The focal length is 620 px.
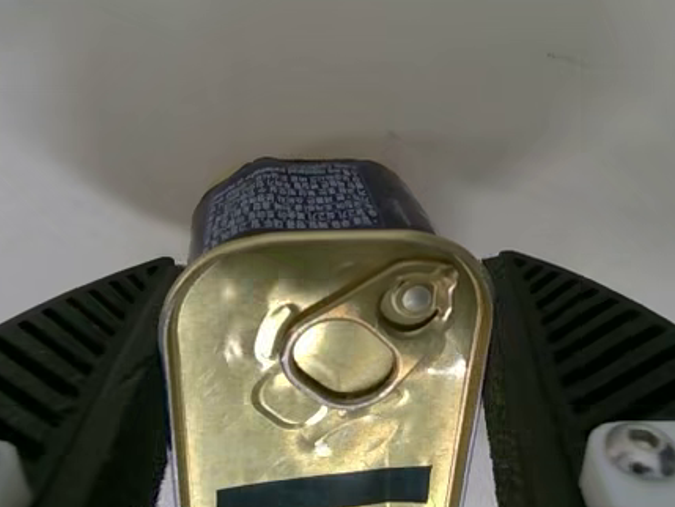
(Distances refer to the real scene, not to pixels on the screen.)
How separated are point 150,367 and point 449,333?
0.05m

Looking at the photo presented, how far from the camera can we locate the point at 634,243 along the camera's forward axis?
166mm

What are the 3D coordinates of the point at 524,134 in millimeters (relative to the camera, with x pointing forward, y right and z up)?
(150, 47, 30)

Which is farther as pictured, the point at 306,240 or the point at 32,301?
the point at 32,301

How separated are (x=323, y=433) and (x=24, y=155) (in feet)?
0.30

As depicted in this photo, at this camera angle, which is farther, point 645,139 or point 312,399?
point 645,139

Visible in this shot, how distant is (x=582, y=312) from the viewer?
9.8 cm

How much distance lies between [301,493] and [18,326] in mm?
56

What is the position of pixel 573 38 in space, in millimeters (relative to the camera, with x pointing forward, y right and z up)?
(142, 57, 52)

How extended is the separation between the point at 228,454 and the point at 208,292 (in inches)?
1.18

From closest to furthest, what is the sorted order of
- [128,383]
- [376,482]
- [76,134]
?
[128,383]
[376,482]
[76,134]

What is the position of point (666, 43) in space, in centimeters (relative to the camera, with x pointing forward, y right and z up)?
(14.5, 8.2, 5.3)

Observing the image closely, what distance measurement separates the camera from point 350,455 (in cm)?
11.4

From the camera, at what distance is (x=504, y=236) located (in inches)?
6.34

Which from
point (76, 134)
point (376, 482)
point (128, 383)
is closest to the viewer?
point (128, 383)

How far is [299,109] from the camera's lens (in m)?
0.14

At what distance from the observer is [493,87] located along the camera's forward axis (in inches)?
5.70

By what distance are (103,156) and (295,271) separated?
66 mm

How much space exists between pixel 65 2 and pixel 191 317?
7.6 centimetres

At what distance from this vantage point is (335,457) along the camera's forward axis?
0.372 feet

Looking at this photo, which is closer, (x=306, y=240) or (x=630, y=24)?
(x=306, y=240)

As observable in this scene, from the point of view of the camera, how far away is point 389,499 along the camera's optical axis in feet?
0.39

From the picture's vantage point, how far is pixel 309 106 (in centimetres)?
14.3
